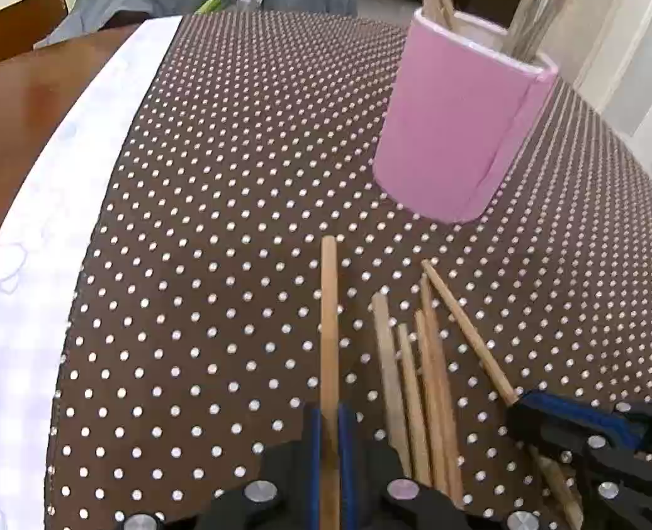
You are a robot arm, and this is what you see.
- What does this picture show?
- Several thin wooden sticks and a pink cup holding more sticks are on a brown cloth with white dots, with dark gripper parts at the bottom edge.
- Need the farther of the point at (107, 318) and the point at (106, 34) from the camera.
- the point at (106, 34)
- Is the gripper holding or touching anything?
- Yes, a thin wooden stick is held between the blue-lined jaws at the bottom of the photo.
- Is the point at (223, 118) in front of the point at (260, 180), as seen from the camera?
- no
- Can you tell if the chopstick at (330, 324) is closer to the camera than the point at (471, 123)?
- yes
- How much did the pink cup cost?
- The photo can't tell that.
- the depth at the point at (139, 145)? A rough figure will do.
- 241 millimeters
